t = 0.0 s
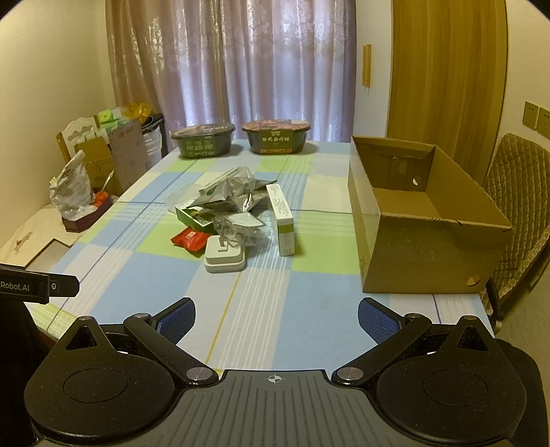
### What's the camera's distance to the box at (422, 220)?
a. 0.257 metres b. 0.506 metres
a

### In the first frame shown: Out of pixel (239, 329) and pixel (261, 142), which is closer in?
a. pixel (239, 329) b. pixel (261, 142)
a

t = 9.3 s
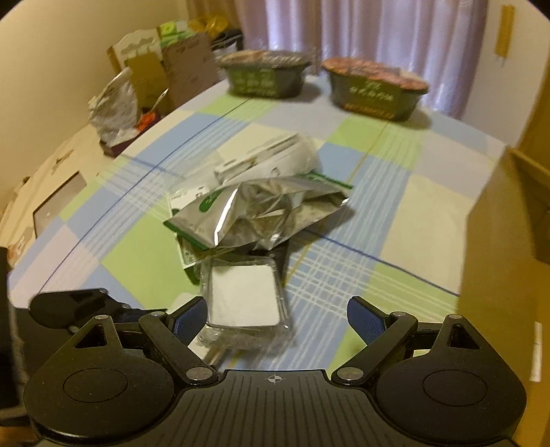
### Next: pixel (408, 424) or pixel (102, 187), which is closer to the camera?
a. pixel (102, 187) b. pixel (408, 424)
b

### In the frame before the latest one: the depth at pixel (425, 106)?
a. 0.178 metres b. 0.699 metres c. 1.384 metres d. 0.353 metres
b

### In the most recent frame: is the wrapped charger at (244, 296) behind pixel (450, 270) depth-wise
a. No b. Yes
a

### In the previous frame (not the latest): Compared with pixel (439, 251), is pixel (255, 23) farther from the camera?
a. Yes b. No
a

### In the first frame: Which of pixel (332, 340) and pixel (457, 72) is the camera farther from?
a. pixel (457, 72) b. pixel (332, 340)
a

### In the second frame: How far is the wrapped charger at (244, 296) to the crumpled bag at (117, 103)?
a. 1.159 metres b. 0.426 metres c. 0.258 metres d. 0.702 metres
a

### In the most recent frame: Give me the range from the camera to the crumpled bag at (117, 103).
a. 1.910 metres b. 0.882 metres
b

